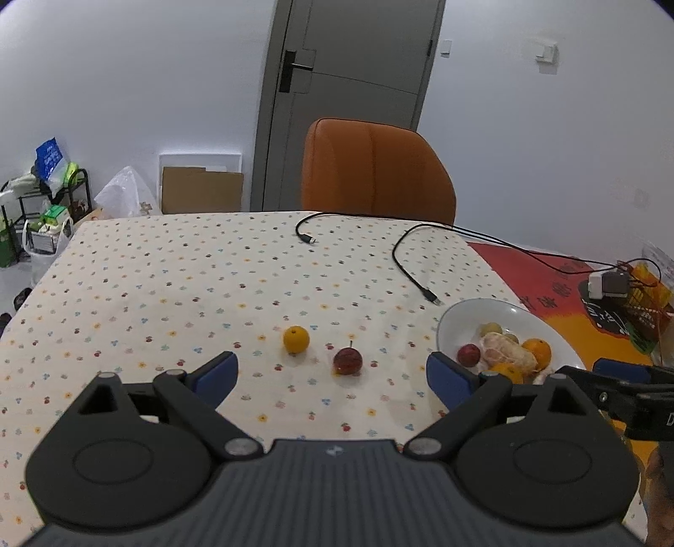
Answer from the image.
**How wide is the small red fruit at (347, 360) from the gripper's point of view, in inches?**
approximately 1.1 in

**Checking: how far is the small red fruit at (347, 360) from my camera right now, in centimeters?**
approximately 27.2 cm

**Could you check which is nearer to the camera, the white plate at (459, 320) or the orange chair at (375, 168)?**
the white plate

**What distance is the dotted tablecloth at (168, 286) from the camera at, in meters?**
approximately 0.327 m

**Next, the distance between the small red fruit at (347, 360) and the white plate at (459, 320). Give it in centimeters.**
approximately 13.8 cm

